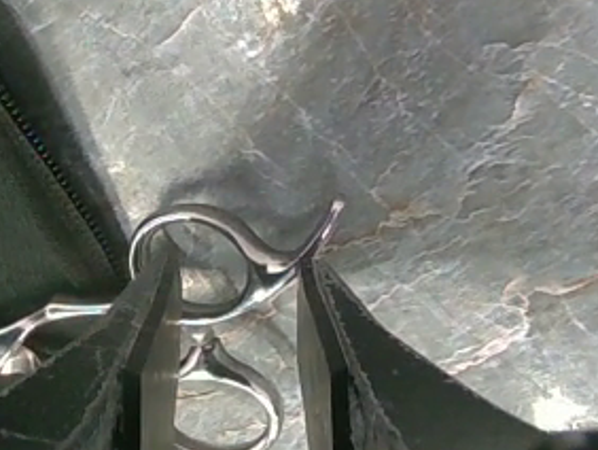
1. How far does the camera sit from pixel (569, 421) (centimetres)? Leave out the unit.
16.3
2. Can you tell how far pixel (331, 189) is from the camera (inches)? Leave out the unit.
5.8
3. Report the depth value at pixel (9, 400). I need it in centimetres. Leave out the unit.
8.6
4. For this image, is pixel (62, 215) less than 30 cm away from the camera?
Yes
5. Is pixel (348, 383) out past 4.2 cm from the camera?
Yes
